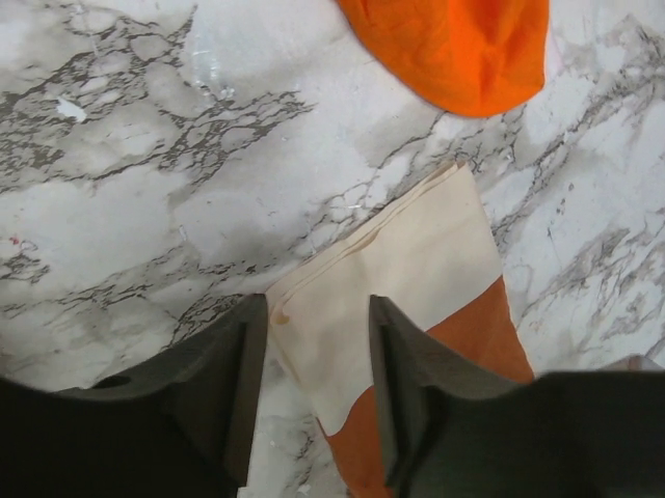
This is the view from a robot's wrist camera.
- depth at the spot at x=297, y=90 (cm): 17.6
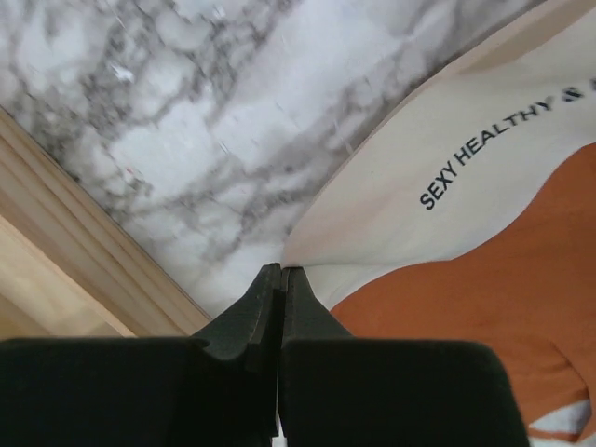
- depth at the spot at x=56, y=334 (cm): 26.2
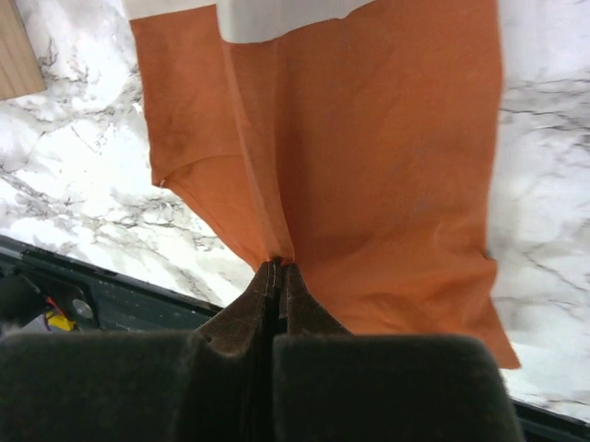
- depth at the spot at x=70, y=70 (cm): 25.6
